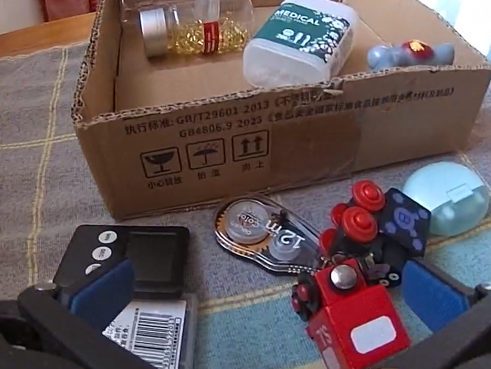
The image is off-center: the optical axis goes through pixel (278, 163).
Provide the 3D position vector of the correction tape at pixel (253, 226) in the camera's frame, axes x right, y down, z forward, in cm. (-0.9, 3.5, 22.5)
